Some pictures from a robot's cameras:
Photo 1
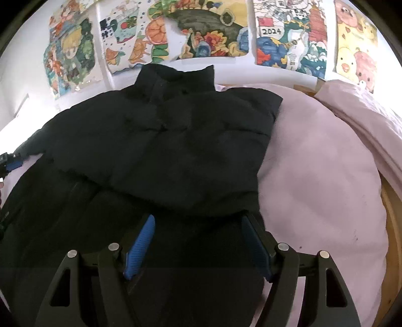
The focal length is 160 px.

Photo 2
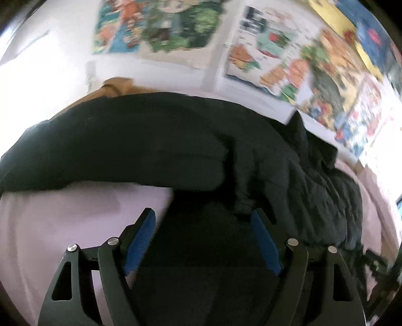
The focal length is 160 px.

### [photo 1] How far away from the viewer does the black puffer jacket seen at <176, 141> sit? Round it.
The z-distance from the camera to the black puffer jacket seen at <176, 141> is 8 inches.

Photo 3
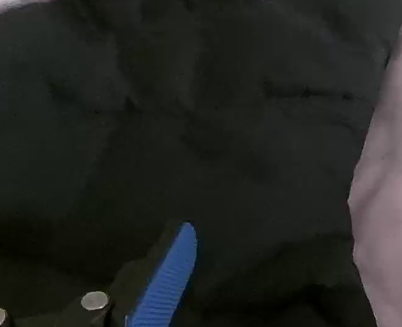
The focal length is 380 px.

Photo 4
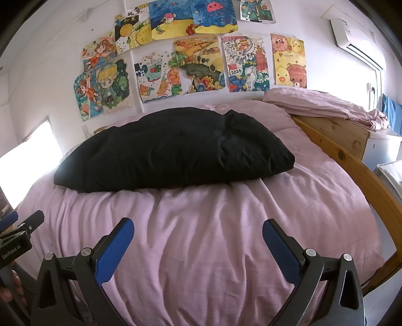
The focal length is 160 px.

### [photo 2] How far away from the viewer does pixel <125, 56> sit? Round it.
Relative to the camera, pixel <125, 56> sits at a depth of 15 inches.

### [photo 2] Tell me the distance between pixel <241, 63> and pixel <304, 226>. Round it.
The segment joining pixel <241, 63> and pixel <304, 226> has a length of 18 inches.

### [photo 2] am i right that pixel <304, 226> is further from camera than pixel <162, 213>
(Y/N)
Y

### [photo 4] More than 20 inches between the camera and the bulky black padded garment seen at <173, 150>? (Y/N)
N

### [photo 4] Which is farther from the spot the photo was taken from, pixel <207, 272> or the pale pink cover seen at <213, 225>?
Of the pair pixel <207, 272> and the pale pink cover seen at <213, 225>, the one farther out is the pale pink cover seen at <213, 225>.

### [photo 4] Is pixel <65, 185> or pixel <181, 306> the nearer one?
Of pixel <65, 185> and pixel <181, 306>, the camera is closer to pixel <181, 306>.

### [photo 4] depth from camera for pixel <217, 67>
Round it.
Seen from the camera, pixel <217, 67> lies at a depth of 29 inches.

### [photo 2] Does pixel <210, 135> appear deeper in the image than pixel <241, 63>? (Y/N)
N

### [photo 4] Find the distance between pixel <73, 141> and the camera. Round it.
The camera's distance to pixel <73, 141> comes out to 38 inches.

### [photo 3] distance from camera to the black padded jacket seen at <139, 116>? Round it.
The estimated depth of the black padded jacket seen at <139, 116> from the camera is 9 inches.

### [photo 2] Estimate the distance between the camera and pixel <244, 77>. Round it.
The image puts pixel <244, 77> at a depth of 16 inches.

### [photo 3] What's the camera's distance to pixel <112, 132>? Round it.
The distance from the camera to pixel <112, 132> is 9 inches.

